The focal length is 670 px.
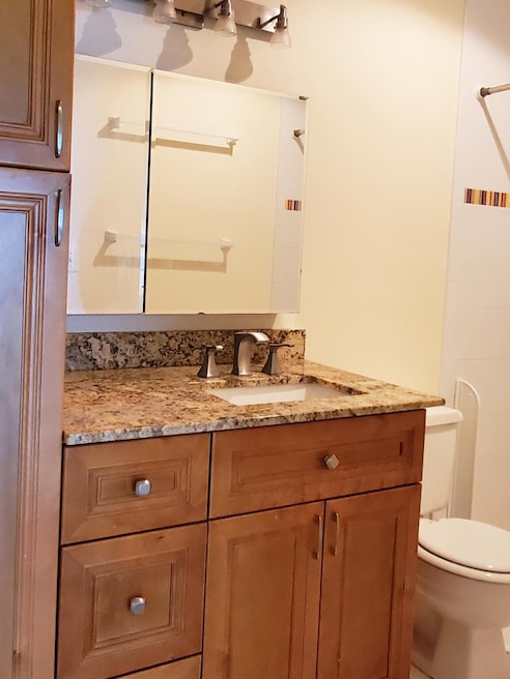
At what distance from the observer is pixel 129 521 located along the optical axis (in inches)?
52.8

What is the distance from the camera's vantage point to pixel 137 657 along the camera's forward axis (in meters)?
1.38

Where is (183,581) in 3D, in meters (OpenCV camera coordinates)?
(-0.15, 0.50, 1.42)

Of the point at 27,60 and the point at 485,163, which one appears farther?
the point at 485,163

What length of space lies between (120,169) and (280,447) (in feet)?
2.80

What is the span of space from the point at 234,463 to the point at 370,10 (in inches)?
61.7

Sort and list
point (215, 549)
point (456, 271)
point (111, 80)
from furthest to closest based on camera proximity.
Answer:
1. point (456, 271)
2. point (111, 80)
3. point (215, 549)

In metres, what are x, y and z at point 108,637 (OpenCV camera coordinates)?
(-0.29, 0.58, 1.35)

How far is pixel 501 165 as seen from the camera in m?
2.53

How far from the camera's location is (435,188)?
93.7 inches

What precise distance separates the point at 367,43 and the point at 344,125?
28cm

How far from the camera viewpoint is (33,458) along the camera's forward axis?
1.25 meters

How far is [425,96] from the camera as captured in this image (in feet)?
7.56

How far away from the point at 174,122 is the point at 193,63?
195 mm

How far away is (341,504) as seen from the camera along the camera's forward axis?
162 centimetres

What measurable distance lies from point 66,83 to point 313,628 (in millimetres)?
1307

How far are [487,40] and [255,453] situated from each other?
1858 mm

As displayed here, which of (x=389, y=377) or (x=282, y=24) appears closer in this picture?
(x=282, y=24)

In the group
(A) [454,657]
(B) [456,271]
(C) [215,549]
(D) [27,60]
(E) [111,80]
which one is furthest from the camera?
(B) [456,271]

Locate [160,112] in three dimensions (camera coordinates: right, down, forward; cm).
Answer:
(-26, -63, 182)

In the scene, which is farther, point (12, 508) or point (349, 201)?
point (349, 201)

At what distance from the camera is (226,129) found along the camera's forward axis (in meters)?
1.93

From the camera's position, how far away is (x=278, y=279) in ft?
6.76
